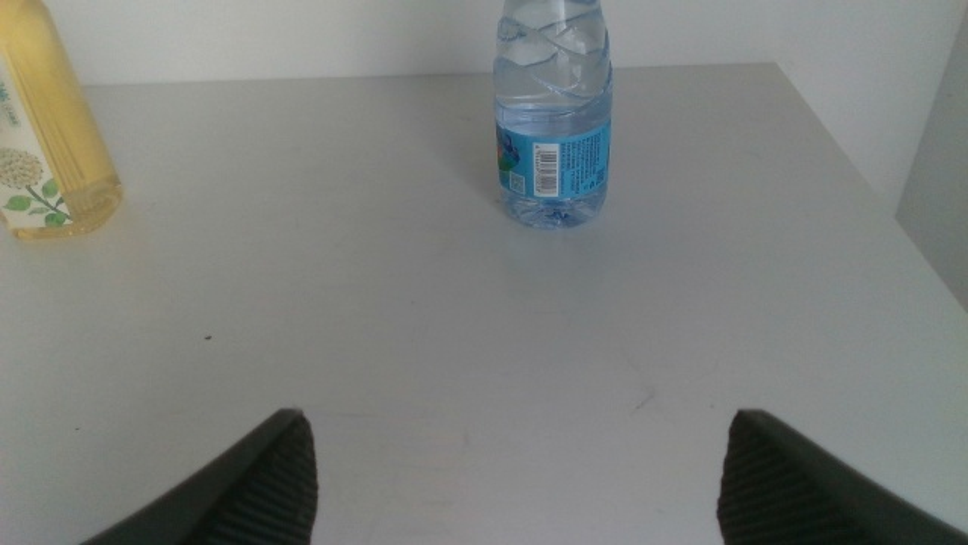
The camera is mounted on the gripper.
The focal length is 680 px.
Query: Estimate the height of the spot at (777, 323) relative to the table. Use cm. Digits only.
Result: 0.0
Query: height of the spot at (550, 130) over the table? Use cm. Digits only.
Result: 6.5
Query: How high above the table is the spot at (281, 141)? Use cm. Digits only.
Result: 0.0
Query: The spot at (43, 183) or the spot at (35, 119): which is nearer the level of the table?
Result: spot at (43, 183)
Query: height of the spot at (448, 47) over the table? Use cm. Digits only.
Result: 2.9
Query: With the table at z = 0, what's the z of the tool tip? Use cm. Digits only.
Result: 12.7
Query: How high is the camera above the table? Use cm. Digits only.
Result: 22.3
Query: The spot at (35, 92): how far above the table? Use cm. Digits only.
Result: 9.0
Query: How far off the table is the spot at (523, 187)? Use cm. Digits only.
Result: 3.0
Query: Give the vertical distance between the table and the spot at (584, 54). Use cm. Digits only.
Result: 10.2
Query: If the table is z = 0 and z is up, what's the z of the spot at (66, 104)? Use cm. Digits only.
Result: 7.6
